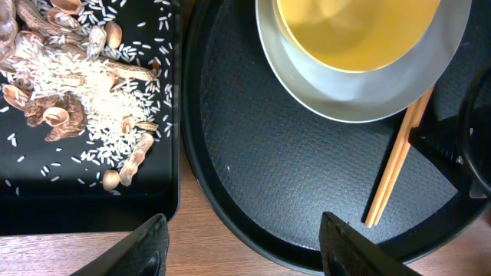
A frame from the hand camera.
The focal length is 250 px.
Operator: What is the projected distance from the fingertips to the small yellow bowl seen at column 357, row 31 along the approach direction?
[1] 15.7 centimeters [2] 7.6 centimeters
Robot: [1] 15.7 centimeters
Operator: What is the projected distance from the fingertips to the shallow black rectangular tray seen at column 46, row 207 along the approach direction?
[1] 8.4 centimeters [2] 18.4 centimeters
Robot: [1] 8.4 centimeters
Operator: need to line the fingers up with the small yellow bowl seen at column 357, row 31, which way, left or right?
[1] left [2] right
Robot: [2] right
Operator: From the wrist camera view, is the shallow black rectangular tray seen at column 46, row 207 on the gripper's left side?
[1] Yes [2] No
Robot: [1] Yes
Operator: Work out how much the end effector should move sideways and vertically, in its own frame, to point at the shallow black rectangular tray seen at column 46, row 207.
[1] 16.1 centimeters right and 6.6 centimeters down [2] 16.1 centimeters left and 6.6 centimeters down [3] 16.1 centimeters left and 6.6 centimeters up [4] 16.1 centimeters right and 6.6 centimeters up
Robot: [2] 16.1 centimeters left and 6.6 centimeters down
